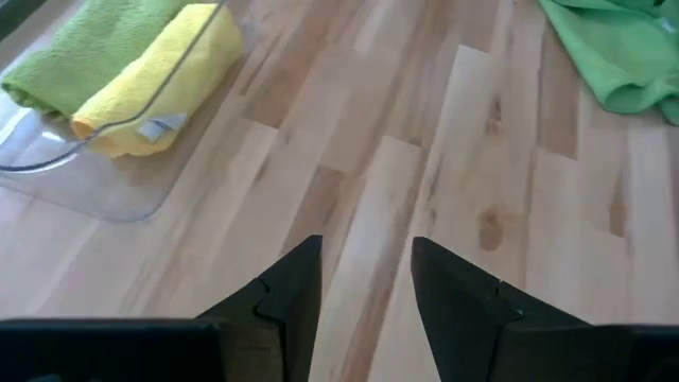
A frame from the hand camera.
1. Tell me the distance from the viewpoint to the green towel @ (102, 40). In cm, please. Digits only.
26.6
2. Which way must you shift to be aligned with the green towel @ (102, 40): left or right?
left
3. image from the wrist: is it up or down to get on the green towel @ (102, 40)
up
